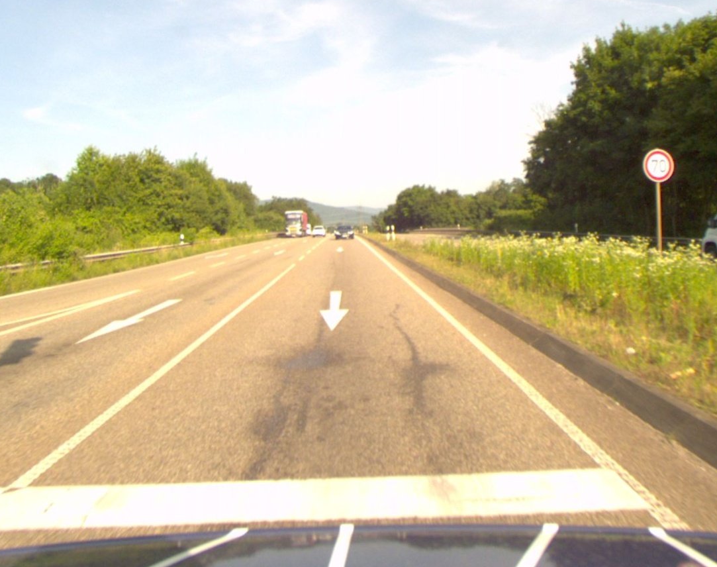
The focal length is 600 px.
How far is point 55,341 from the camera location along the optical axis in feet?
32.0

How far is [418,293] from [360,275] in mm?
5138

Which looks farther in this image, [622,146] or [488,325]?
[622,146]

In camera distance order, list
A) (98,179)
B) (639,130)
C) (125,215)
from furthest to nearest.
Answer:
(98,179) > (125,215) > (639,130)

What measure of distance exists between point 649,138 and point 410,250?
19489mm

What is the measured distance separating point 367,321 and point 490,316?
80.2 inches

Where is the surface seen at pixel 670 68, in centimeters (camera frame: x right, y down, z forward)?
(1760, -1217, 3335)

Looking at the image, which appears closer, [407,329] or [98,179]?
[407,329]

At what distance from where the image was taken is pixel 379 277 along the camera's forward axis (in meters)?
18.2

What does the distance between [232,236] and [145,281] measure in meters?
36.1

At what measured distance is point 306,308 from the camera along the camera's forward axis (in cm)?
1201

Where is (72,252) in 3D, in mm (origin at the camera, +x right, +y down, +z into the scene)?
(-10411, -1196, 21648)

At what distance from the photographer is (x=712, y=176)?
93.8ft

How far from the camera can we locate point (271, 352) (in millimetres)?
8005

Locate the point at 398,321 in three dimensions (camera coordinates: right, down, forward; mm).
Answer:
(656, 601, 10156)

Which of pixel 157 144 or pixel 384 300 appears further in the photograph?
pixel 157 144

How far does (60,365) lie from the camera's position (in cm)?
781

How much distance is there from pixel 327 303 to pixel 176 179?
39.7 meters

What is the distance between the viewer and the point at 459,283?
550 inches

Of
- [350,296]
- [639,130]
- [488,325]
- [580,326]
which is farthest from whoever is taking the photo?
[639,130]

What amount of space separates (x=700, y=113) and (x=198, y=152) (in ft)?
142

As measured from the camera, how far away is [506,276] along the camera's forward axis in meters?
13.9

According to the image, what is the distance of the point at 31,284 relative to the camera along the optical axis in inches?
744
